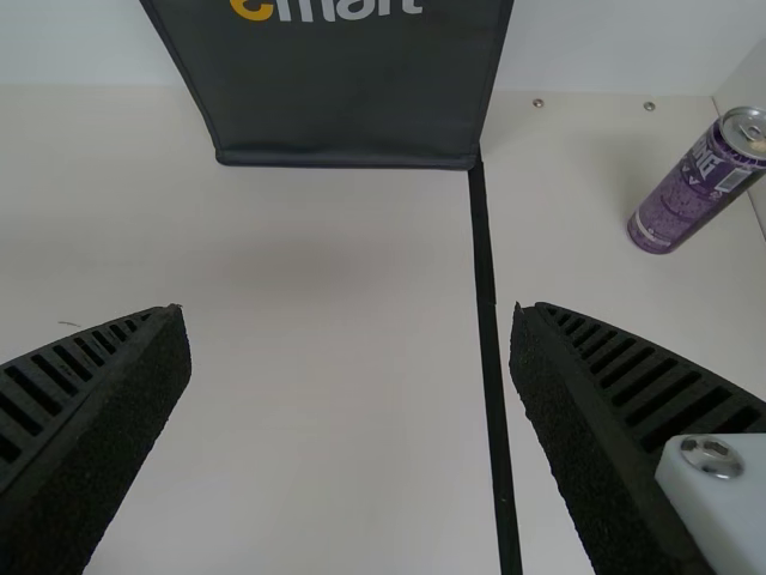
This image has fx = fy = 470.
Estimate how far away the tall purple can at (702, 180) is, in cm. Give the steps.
Real span ~ 5.7 cm
Endpoints: (683, 157), (725, 206)
Span in pixels = sqrt((725 - 683)**2 + (206 - 157)**2) = 65 px
Depth = focal length * real span / span in pixels = 470 * 5.7 / 65 = 41.2 cm
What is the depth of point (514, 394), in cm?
43.4
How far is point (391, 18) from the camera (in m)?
0.39
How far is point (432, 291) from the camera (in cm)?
47.7
